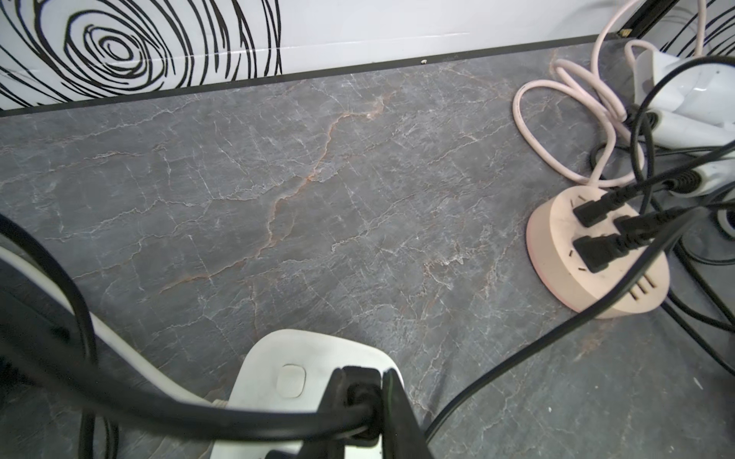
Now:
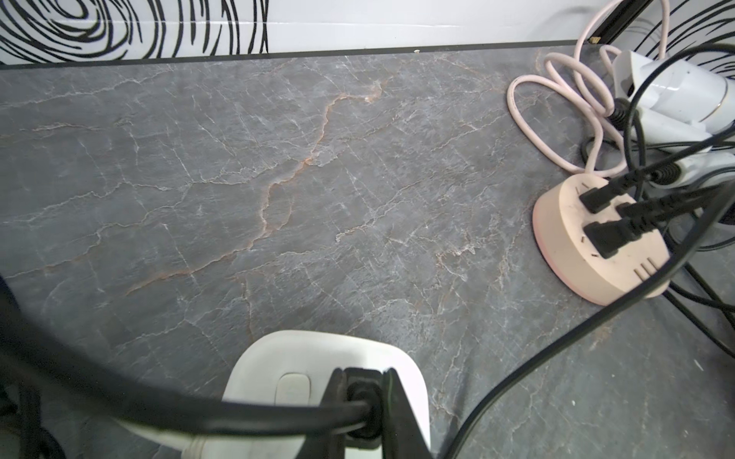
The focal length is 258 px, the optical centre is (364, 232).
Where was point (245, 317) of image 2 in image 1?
[251, 315]
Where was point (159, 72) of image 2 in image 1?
[187, 101]
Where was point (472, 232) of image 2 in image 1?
[462, 243]
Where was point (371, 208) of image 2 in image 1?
[365, 220]
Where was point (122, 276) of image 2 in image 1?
[157, 278]
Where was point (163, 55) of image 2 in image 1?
[192, 84]
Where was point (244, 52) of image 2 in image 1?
[260, 75]
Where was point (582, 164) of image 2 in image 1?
[589, 173]
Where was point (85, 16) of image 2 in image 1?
[131, 58]
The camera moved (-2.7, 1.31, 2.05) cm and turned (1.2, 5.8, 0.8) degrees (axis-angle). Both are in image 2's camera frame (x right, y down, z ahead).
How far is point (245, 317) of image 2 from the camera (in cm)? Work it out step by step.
Same point in image 1: (251, 315)
Lens distortion: small
Corrected for the turn = (251, 315) rotated by (-1.2, -5.8, -0.8) degrees = (219, 327)
Shift in x = 219 − 245 = -26 px
Pixels from centre = 219 − 364 = -145 px
Depth = (focal length × move right − pixels from centre × move ahead) / shift = (258 × (-2.7) − (-145) × 2.05) / (-26) = (-696.6 − (-297.25)) / (-26) = -399.35 / (-26) = 15.4 cm
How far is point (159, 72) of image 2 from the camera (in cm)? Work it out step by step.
Same point in image 1: (187, 101)
Lens distortion: small, but non-square pixels can throw off triangulation
Depth by eye ≈ 20.8 cm
